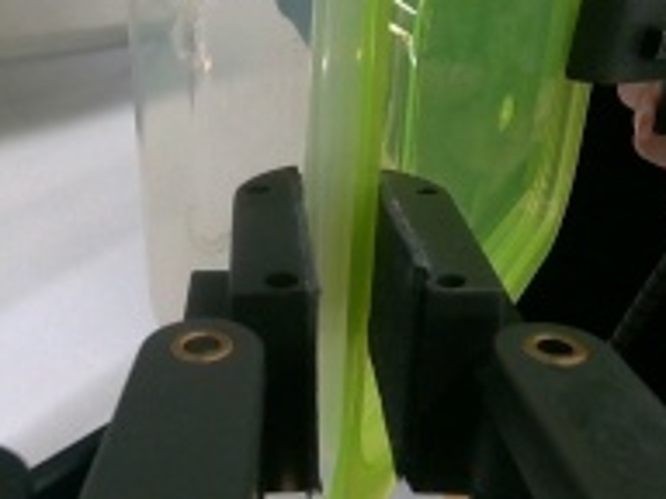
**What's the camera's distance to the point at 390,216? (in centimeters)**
10.1 centimetres

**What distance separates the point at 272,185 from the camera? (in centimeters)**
11.0 centimetres

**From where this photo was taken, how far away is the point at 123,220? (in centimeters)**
33.0 centimetres

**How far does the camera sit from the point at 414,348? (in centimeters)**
8.5 centimetres

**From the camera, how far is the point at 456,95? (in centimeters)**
19.8 centimetres

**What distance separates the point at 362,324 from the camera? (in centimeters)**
11.0 centimetres

